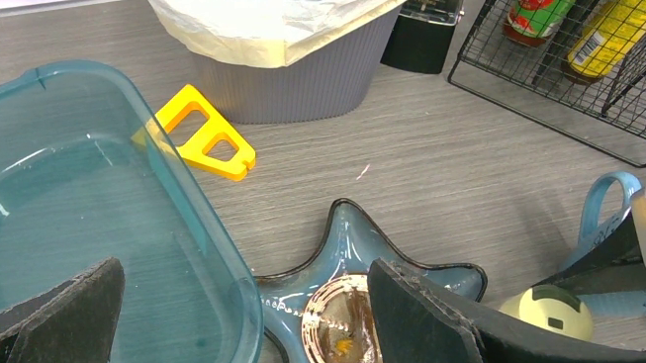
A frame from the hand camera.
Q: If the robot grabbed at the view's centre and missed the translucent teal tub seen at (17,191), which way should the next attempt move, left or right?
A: left
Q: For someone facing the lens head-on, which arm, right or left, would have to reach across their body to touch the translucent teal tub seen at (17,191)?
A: left
